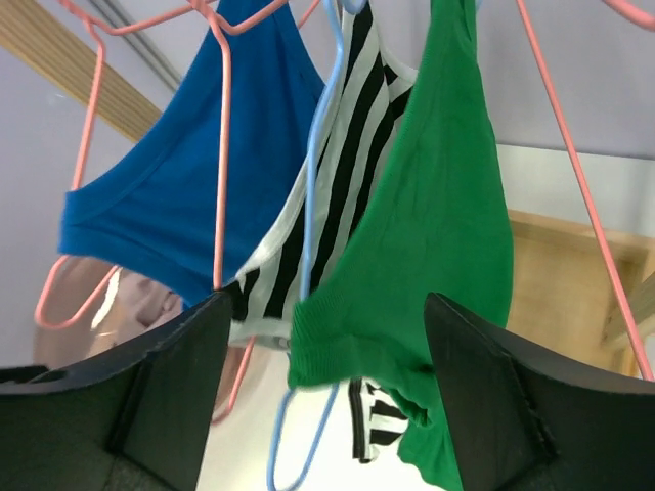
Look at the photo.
What is the distance between the camera and the spot at pixel (547, 421) in cm?
6.7 cm
The spot at pixel (348, 301) nearer to the lens than the spot at pixel (94, 155)? (yes/no)
yes
Ranking the spot at pixel (534, 232) and the spot at pixel (342, 65) by distance from the camera, which comes out farther?
the spot at pixel (534, 232)
Estimate the true distance between the spot at pixel (553, 260) and the spot at pixel (547, 421). Give it in cm.
55.5 cm
The spot at pixel (523, 87) is how far from the camera in cm?
54.0 cm
